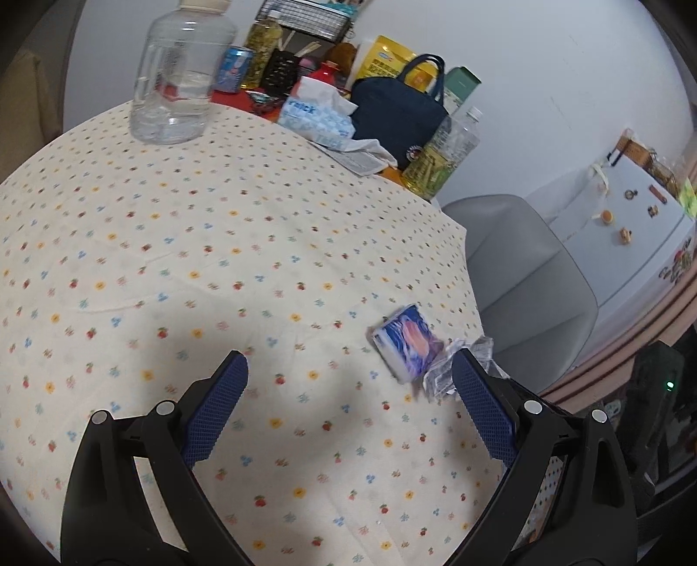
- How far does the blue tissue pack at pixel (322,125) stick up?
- It's 56mm tall.
